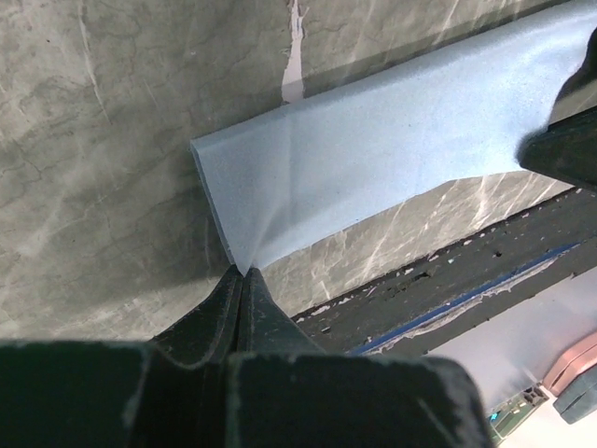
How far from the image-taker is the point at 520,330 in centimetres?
40.1

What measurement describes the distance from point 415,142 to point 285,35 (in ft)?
0.208

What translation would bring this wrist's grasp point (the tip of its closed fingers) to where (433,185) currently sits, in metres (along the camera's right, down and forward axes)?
(0.073, -0.034, 0.019)

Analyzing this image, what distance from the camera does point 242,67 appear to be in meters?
0.103

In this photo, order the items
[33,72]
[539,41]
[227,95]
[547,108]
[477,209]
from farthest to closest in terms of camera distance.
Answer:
[477,209] → [547,108] → [539,41] → [227,95] → [33,72]

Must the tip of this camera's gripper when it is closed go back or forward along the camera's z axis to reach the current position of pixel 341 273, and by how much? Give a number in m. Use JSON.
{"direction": "forward", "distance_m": 0.041}

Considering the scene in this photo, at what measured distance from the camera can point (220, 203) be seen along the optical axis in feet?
0.394

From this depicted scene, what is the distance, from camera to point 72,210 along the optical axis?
0.342 ft

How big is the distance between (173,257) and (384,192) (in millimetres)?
82

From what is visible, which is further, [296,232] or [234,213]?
[296,232]

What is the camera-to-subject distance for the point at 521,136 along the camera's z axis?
16.1 centimetres

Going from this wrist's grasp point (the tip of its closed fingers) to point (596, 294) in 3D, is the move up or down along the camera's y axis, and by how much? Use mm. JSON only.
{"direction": "down", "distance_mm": 55}

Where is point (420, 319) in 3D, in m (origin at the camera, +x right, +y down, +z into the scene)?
(0.077, 0.061, 0.263)

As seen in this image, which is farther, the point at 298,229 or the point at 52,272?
the point at 298,229

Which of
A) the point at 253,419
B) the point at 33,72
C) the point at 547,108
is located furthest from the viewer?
the point at 547,108

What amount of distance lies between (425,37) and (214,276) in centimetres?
10.6

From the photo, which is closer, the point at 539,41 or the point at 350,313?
the point at 539,41

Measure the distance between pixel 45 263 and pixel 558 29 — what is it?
176 millimetres

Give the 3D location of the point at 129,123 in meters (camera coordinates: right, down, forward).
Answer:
(-0.042, -0.025, 0.097)

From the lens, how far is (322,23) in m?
0.106

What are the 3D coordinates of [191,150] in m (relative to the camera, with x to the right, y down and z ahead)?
(-0.030, -0.020, 0.110)

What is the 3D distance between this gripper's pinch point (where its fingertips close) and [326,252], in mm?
40

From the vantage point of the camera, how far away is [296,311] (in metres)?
0.192

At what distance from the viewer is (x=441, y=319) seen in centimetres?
27.0

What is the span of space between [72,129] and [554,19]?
14.9 cm

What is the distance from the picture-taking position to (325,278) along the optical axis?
0.185 meters
